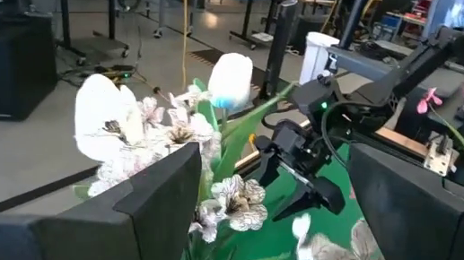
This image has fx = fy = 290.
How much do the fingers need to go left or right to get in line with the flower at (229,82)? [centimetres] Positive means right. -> -2.7
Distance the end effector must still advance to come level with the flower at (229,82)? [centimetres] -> 11.2
